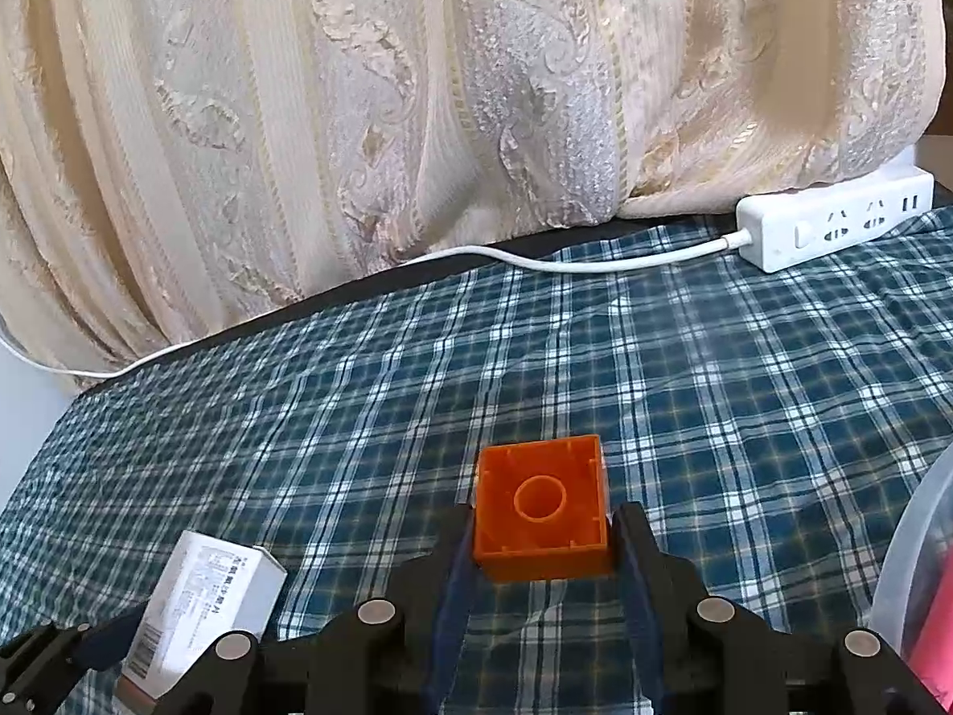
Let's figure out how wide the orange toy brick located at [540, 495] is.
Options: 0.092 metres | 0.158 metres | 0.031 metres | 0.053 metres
0.031 metres
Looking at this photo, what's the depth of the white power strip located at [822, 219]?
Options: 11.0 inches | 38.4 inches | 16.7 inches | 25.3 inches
11.0 inches
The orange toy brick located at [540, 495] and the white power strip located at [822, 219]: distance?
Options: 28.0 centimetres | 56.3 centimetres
28.0 centimetres
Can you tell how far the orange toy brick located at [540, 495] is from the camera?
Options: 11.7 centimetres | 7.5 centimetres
11.7 centimetres
